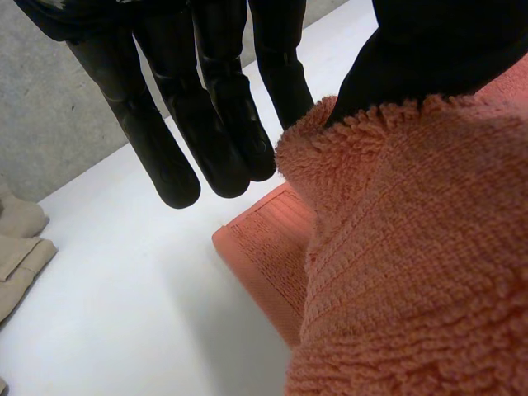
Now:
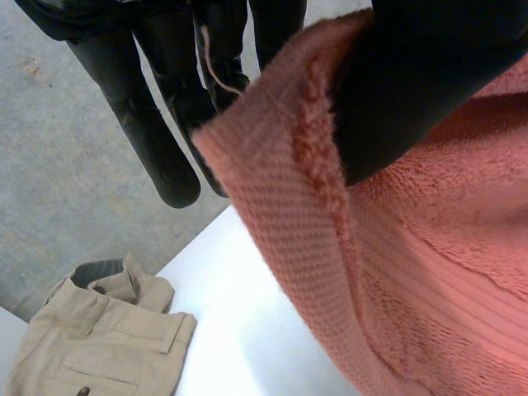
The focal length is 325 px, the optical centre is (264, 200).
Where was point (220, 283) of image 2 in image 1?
[98, 212]
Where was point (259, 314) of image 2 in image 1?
[125, 244]
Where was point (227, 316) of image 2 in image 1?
[92, 245]
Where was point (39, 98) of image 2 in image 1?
out of view
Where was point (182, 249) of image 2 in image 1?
[74, 179]
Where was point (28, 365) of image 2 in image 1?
out of view
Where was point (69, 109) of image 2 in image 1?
out of view
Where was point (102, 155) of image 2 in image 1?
out of view
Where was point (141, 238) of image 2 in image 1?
[19, 158]
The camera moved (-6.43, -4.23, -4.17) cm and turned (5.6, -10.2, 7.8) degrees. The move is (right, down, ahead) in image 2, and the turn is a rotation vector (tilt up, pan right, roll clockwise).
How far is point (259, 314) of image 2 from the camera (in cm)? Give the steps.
In image 1: (125, 244)
Lens distortion: small
Corrected for the turn = (125, 244) rotated by (-5.6, 10.2, -7.8) degrees = (196, 288)
Disparity in x = 196 − 259 = -63 px
Pixels from centre = 196 − 264 = -68 px
Depth = (focal length × move right − pixels from centre × move ahead) ÷ disparity = (325 × (-6.43) − (-68) × (-4.17)) ÷ (-63) = (-2089.75 − 283.56) ÷ (-63) = -2373.31 ÷ (-63) = 37.7 cm
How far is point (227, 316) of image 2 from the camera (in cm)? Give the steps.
In image 1: (92, 245)
Lens distortion: small
Corrected for the turn = (92, 245) rotated by (-5.6, 10.2, -7.8) degrees = (167, 292)
Disparity in x = 167 − 227 = -60 px
Pixels from centre = 167 − 264 = -97 px
Depth = (focal length × move right − pixels from centre × move ahead) ÷ disparity = (325 × (-6.43) − (-97) × (-4.17)) ÷ (-60) = (-2089.75 − 404.49) ÷ (-60) = -2494.24 ÷ (-60) = 41.6 cm
